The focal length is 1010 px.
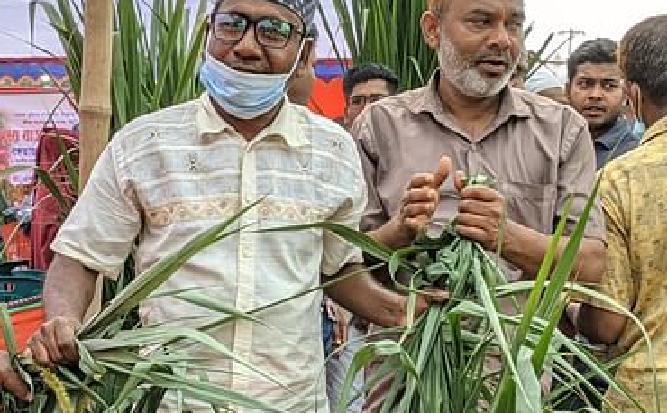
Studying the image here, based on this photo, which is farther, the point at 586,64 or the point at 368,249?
the point at 586,64

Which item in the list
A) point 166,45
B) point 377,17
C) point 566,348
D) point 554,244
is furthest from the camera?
point 377,17

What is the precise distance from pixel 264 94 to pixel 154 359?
487 millimetres

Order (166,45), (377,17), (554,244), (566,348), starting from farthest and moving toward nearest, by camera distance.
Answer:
(377,17) → (166,45) → (566,348) → (554,244)

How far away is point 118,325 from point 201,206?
0.26 metres

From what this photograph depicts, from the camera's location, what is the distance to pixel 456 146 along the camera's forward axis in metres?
2.01

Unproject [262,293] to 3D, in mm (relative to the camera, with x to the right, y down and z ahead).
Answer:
(-117, 143, 1666)

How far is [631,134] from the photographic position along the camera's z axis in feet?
12.0

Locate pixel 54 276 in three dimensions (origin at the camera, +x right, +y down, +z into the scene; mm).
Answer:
(-466, 119, 1702)

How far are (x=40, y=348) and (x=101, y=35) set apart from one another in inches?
27.9

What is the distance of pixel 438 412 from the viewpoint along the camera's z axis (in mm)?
1440

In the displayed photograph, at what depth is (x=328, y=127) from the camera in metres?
1.82

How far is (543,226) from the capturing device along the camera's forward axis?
6.50ft

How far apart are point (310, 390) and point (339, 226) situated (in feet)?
1.17

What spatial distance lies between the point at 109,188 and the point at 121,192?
0.08 feet

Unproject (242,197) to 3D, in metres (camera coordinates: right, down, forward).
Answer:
(-0.15, -0.01, 1.69)

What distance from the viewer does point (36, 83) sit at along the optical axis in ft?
34.5

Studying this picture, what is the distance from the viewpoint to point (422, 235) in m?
1.68

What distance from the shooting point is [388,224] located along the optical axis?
1.70 metres

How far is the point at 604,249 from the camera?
73.7 inches

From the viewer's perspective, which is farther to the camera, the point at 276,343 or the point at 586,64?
the point at 586,64

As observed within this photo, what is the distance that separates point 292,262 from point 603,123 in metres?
2.19

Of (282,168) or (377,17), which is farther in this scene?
(377,17)
